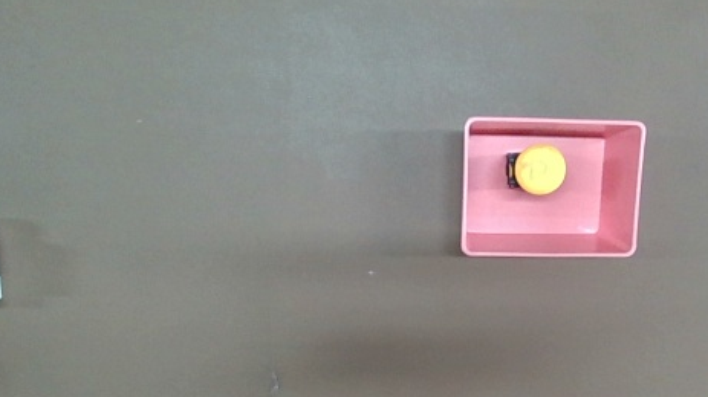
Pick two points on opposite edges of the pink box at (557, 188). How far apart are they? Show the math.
True size ≈ 15.2 cm
Edge pixels: (461, 186), (639, 191)
Size in pixels = √((639 − 461)² + (191 − 186)²) = 178 px
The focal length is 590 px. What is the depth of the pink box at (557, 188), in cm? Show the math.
Depth = focal length × true size / size in pixels = 590 × 15.2 / 178 = 50.4 cm
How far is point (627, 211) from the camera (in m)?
0.495
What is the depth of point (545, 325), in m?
0.569
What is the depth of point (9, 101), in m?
0.496
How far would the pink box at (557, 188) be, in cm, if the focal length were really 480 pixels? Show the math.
Depth = focal length × true size / size in pixels = 480 × 15.2 / 178 = 41.0 cm
